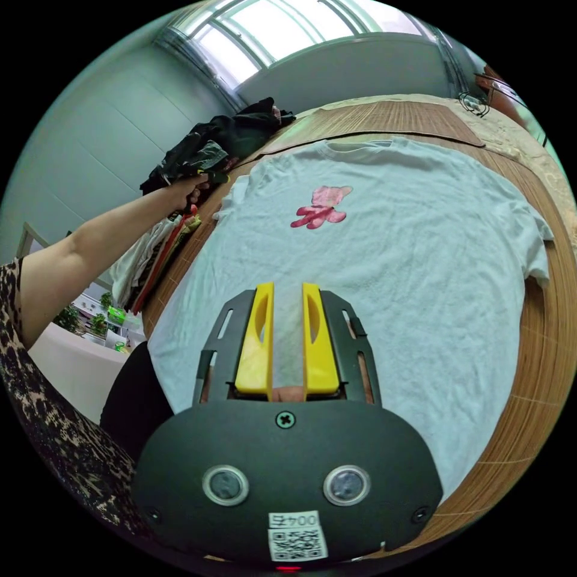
**Question:** So which is further, the spot at pixel (271, 271) or the spot at pixel (356, 255)?
**Answer:** The spot at pixel (271, 271).

**Question:** For the spot at pixel (384, 396) and the spot at pixel (241, 196), whose distance to the camera is larger?
**Answer:** The spot at pixel (241, 196).

**Question:** Which would the camera see as farther away: the spot at pixel (375, 334) or the spot at pixel (174, 300)?
**Answer:** The spot at pixel (174, 300).

**Question:** How far apart are the spot at pixel (375, 334) and the spot at pixel (174, 300) in real space, point to point in cm?
**Answer:** About 48.1 centimetres.

**Question:** please estimate depth for the spot at pixel (311, 255)
In cm, please.
**Answer:** About 24.8 centimetres.

